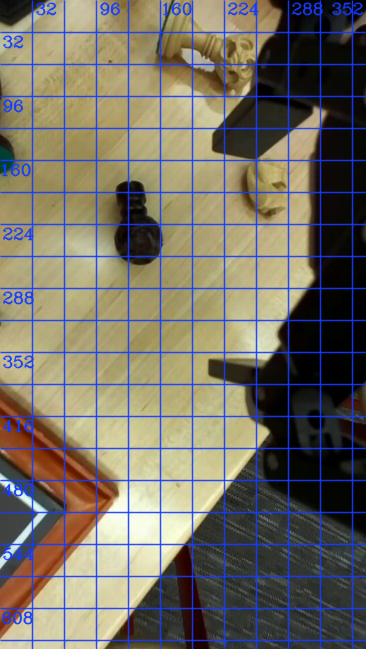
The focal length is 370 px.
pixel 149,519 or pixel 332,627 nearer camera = pixel 149,519
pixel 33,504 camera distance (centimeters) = 18.6
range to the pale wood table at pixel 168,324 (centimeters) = 22.2
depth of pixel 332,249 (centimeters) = 7.7
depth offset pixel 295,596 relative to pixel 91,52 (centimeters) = 103.2
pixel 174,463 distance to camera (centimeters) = 22.0
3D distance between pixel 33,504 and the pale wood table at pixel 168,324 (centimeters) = 11.7
